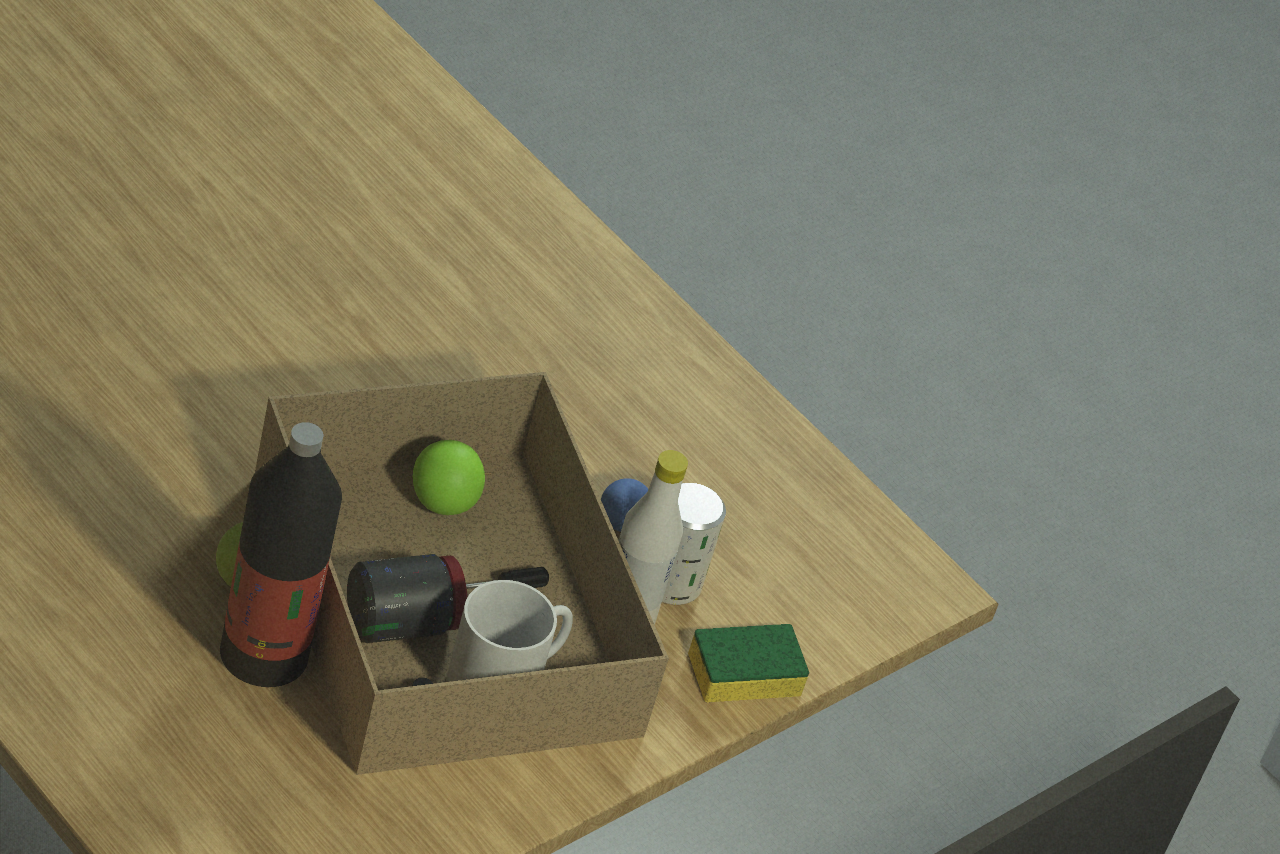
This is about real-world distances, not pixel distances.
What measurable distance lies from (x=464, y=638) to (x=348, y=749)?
6.12 inches

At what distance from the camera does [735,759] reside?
461.7 cm

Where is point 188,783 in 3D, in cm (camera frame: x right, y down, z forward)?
(-43.0, 34.0, 340.2)

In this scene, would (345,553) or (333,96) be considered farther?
(333,96)

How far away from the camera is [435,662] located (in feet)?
11.71

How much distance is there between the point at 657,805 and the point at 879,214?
127.5 centimetres

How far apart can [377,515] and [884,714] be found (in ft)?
4.01

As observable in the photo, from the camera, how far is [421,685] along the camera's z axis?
3.39 meters

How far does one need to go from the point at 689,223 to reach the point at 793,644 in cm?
179.6

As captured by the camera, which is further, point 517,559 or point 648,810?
point 648,810

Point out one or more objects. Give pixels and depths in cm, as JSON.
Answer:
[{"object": "mug", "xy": [506, 631], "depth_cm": 356.1}, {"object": "screwdriver", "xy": [522, 576], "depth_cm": 365.0}]

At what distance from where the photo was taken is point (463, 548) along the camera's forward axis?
12.104ft

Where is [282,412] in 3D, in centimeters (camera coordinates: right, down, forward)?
(-36.4, -1.5, 363.9)

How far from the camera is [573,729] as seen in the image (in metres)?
3.51

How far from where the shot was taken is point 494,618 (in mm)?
3547

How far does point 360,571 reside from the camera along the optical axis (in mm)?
3535

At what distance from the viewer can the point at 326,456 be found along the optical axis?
3.71m

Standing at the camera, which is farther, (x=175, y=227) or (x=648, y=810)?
(x=648, y=810)
